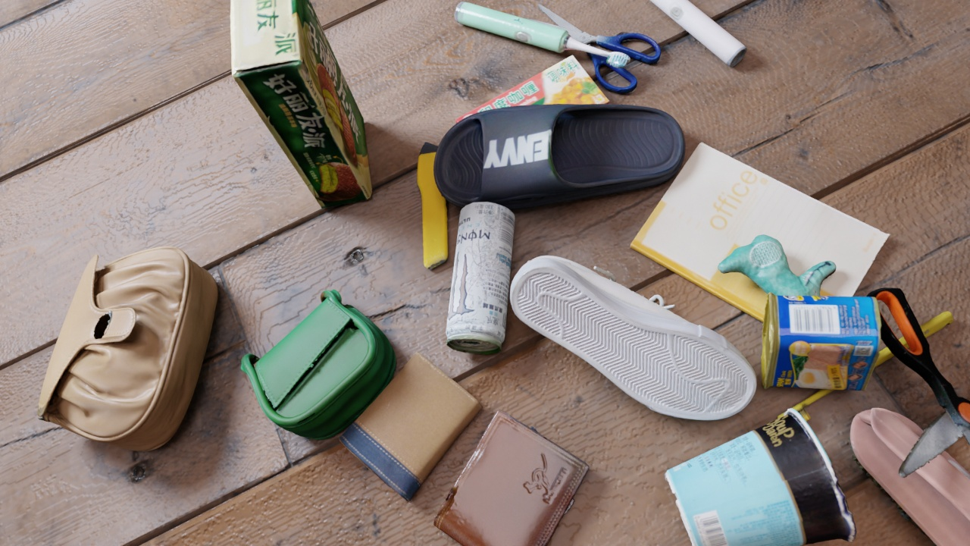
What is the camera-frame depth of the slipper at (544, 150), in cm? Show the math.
Opposite edges: (434, 161), (684, 149)
Physical size parallel to the image plane ≈ 25.6 cm
Size in the image = √((684 - 434)² + (161 - 149)²) = 250 px
Focal length ≈ 700 px
Distance from the camera = focal length · physical size / size in the image = 700 · 25.6 / 250 = 71.7 cm
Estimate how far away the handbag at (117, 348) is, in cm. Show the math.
Opposite edges: (165, 246), (99, 441)
Physical size parallel to the image plane ≈ 20.7 cm
Size in the image = √((165 - 99)² + (441 - 246)²) = 206 px
Distance from the camera = focal length · physical size / size in the image = 700 · 20.7 / 206 = 70.3 cm
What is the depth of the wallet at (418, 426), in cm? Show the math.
Opposite edges: (450, 377), (374, 472)
Physical size parallel to the image plane ≈ 11.7 cm
Size in the image = √((450 - 374)² + (472 - 377)²) = 122 px
Distance from the camera = focal length · physical size / size in the image = 700 · 11.7 / 122 = 67.1 cm
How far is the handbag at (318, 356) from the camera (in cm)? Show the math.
Opposite edges: (266, 415), (377, 326)
Physical size parallel to the image plane ≈ 14.1 cm
Size in the image = √((377 - 266)² + (415 - 326)²) = 142 px
Distance from the camera = focal length · physical size / size in the image = 700 · 14.1 / 142 = 69.5 cm
